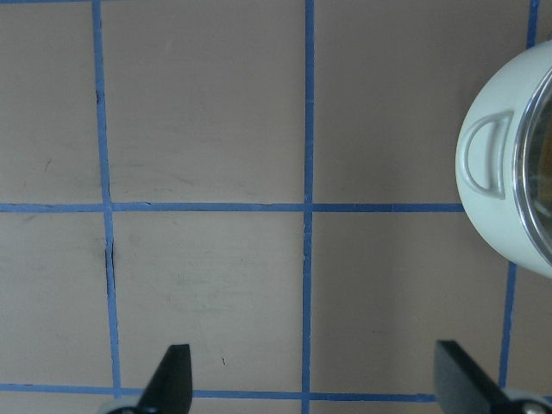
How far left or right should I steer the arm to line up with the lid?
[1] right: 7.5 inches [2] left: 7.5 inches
[1] right: 7.5 inches
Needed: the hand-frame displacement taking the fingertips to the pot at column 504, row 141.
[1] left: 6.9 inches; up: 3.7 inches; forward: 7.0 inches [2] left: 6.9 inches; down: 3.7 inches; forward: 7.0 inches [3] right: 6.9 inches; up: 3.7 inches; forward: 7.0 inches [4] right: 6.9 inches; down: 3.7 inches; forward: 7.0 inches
[3] right: 6.9 inches; up: 3.7 inches; forward: 7.0 inches
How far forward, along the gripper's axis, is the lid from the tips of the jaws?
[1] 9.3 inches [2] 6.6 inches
[2] 6.6 inches
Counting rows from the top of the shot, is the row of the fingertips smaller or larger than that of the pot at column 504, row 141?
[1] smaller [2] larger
[2] larger
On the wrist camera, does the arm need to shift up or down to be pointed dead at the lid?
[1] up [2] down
[1] up
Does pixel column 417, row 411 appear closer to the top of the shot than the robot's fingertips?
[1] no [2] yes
[1] no
